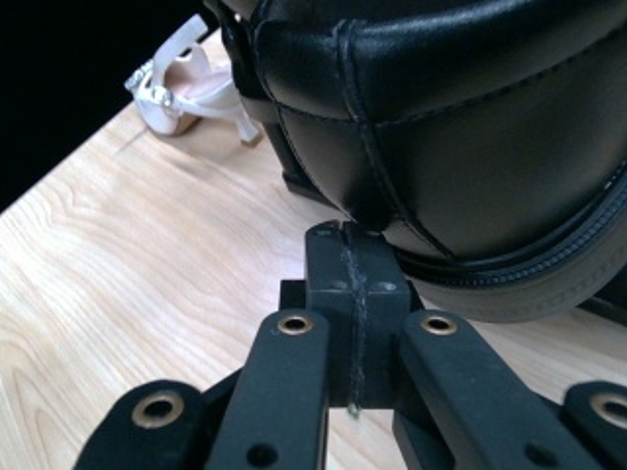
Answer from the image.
How far from the camera would you say the spot at (240, 328) is? Use millimeters.
Answer: 267mm
How far off is the spot at (142, 214) from the white sandal at (189, 83)? Use millimeters.
Answer: 121mm
What depth does the camera see the white sandal at (189, 83) at? Use millimeters.
Answer: 365mm
